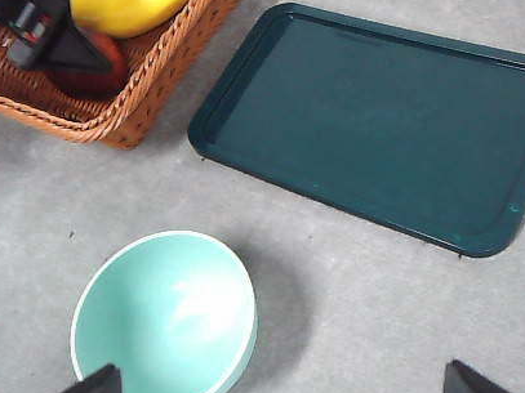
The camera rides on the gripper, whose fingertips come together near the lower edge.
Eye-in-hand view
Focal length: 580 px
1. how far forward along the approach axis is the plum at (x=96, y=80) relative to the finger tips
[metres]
approximately 0.406 m
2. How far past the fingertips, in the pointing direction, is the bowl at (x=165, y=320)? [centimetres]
approximately 25.7 cm
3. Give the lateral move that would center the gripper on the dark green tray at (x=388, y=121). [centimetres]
8.0 cm to the right
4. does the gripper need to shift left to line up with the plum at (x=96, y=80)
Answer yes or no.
yes
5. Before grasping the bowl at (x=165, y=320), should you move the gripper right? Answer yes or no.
no
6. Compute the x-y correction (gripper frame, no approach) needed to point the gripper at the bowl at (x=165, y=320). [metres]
0.082 m to the left, then 0.127 m down
